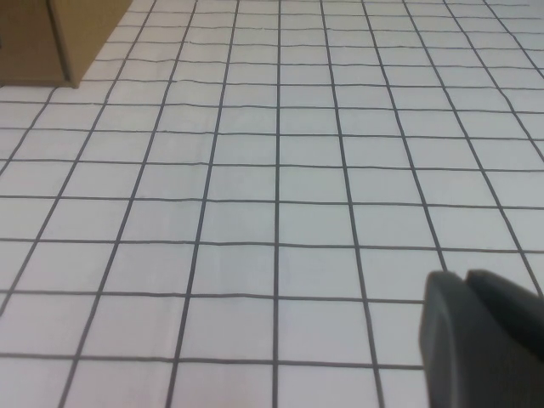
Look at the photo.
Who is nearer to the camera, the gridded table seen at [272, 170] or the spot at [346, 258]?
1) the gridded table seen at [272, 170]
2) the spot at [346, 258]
2
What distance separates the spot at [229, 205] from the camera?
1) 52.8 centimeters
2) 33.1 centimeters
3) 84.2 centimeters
2
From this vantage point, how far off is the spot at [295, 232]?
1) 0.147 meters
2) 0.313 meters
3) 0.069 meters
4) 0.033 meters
2
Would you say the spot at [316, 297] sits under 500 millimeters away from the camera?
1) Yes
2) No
1
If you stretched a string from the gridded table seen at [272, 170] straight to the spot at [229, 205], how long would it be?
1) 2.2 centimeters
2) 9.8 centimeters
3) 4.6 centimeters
3
